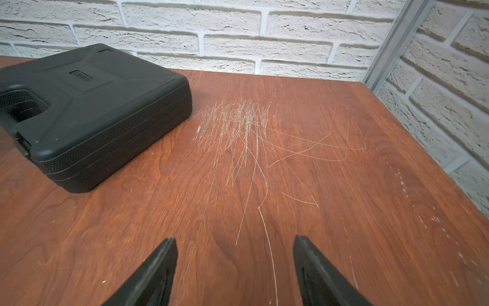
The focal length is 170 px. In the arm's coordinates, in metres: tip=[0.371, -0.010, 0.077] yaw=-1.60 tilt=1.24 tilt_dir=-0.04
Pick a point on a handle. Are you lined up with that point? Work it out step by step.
Handle: pixel (44, 100)
Where the gripper would land if lowered vertically: (233, 277)
Gap right in the image ≈ -0.227 m
Gap up in the image ≈ 0.147 m
Image right, in the arm's axes = (cos(yaw), sin(yaw)) = (cos(-1.60), sin(-1.60)) = (-0.029, -1.000)
Image up, in the arm's axes = (-sin(yaw), cos(yaw)) = (1.000, -0.029)
Move = gap right · image right + gap up · image up = -0.227 · (-0.029, -1.000) + 0.147 · (1.000, -0.029) = (0.154, 0.223) m
Goal = tip + move = (0.371, -0.010) + (0.154, 0.223) = (0.525, 0.213) m
Length of the move = √(0.154² + 0.223²) = 0.271 m
Lined up (within 0.02 m)? 0.271 ≥ 0.02, so no
